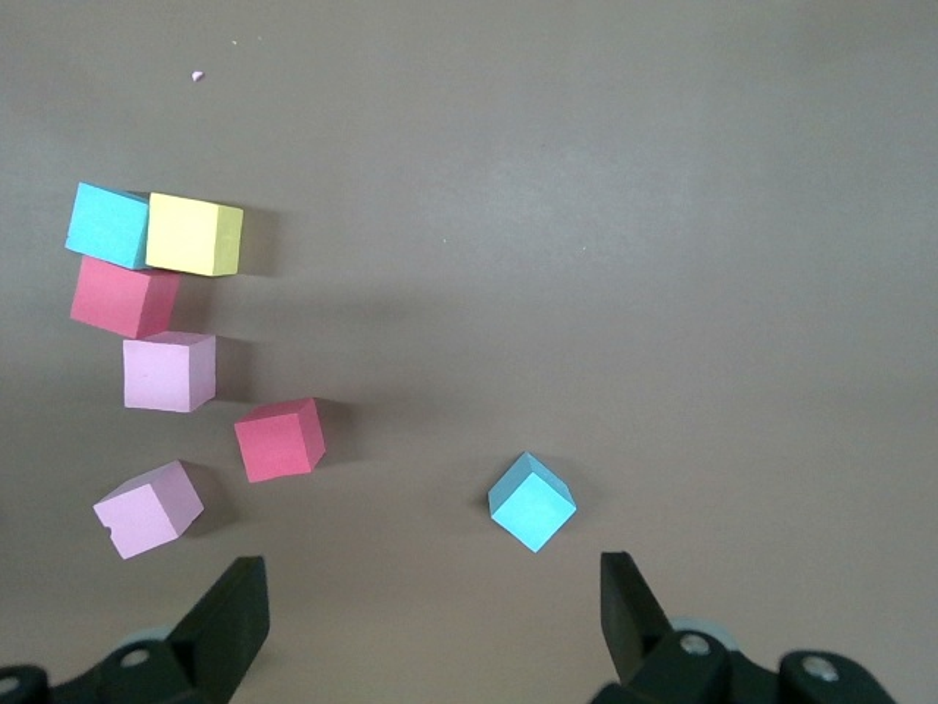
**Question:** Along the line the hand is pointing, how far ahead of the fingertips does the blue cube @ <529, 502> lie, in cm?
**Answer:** 36.2

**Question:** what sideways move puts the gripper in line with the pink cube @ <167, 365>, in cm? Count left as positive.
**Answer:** +26.1

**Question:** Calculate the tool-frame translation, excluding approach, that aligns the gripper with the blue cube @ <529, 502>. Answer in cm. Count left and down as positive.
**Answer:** -6.9, +12.3

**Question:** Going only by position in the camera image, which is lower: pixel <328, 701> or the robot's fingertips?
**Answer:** pixel <328, 701>

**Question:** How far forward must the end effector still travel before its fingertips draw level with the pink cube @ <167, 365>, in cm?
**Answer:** 35.2

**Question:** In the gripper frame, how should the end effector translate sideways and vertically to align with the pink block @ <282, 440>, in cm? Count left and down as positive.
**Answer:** +16.2, +6.1

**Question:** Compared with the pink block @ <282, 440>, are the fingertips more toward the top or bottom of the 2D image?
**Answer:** bottom

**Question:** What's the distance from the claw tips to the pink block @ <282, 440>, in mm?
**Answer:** 396

